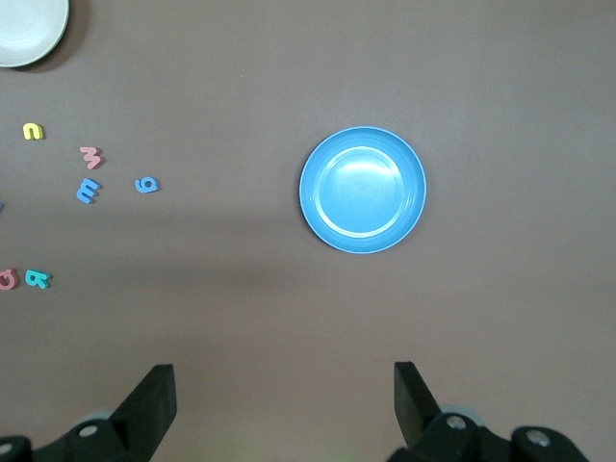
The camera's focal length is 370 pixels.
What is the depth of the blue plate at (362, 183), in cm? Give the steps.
Actual span ~ 19.8 cm
Edge pixels: (362, 126), (362, 253)
Span in pixels = 253 - 126 = 127 px
Depth = focal length * actual span / span in pixels = 370 * 19.8 / 127 = 57.7 cm
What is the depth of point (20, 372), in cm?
64.8
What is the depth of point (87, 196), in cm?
59.5
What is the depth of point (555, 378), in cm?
65.9
